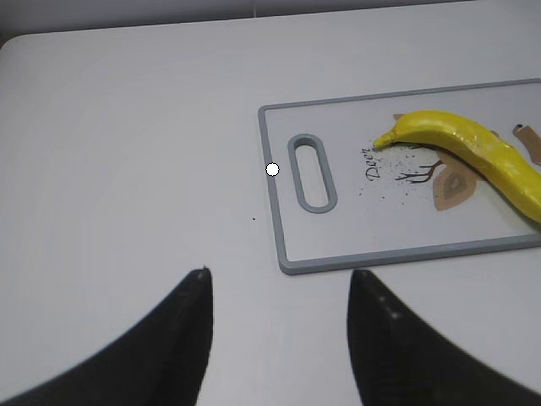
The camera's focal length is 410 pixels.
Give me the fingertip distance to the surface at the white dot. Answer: Distance is 30.6 cm.
